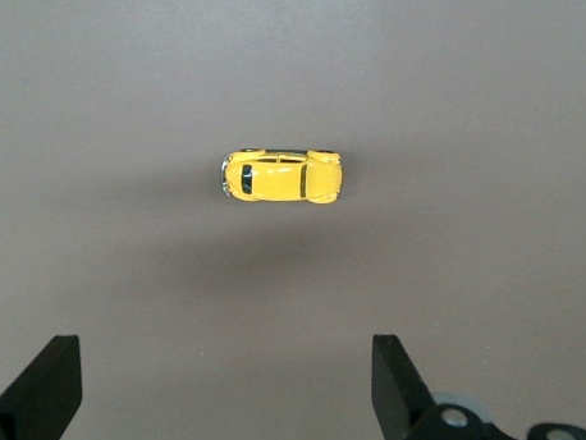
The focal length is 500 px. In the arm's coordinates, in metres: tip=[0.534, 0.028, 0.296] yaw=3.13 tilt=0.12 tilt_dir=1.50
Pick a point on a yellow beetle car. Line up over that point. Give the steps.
Yellow beetle car: at (256, 174)
Going straight down, the gripper lands at: (248, 162)
Offset right in the picture ≈ 0.007 m
Offset up in the picture ≈ -0.010 m
Picture right, in the arm's axes = (cos(yaw), sin(yaw)) = (cos(3.13), sin(3.13)) = (-1.000, 0.012)
Picture up, in the arm's axes = (-sin(yaw), cos(yaw)) = (-0.012, -1.000)
Move = offset right × picture right + offset up × picture up = 0.007 × (-1.000, 0.012) + (-0.010) × (-0.012, -1.000) = (-0.007, 0.010) m
New position = tip + move = (0.534, 0.028) + (-0.007, 0.010) = (0.527, 0.038) m
Length of the move = √((-0.007)² + 0.010²) = 0.012 m
Already lined up (within 0.02 m)? 0.012 < 0.02, so yes
